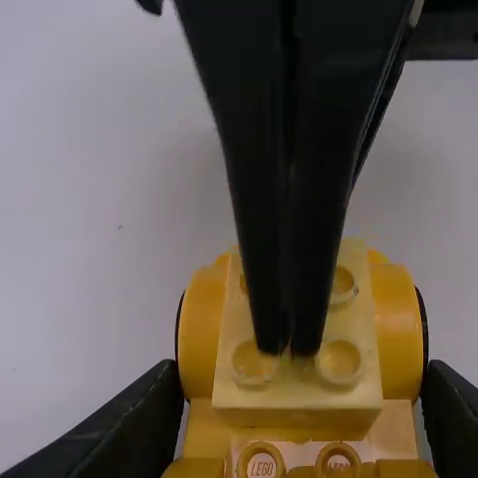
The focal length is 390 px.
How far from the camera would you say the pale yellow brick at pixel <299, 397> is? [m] 0.071 meters
